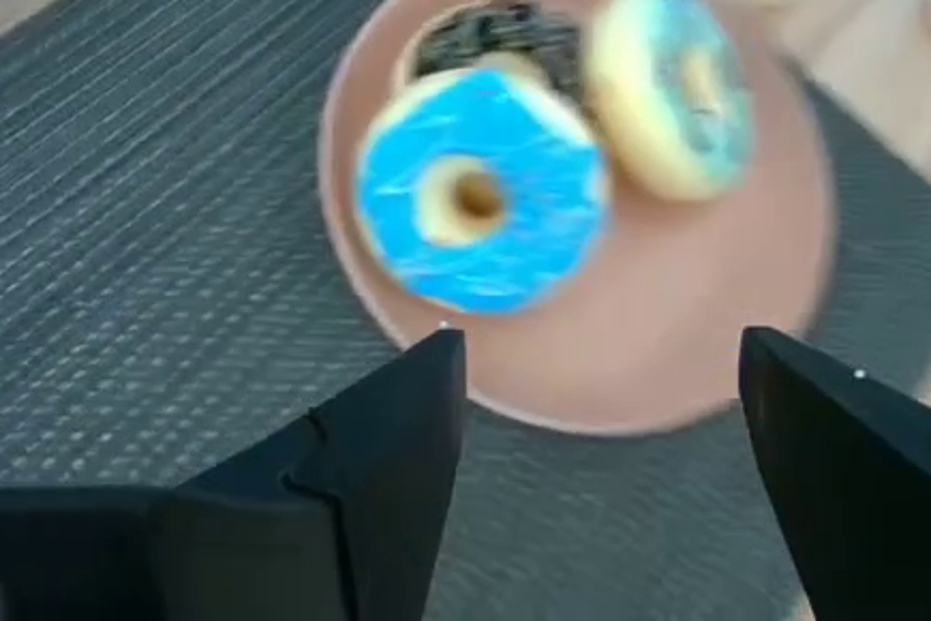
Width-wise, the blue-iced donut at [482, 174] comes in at 8 cm.
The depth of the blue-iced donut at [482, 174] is 21 cm.
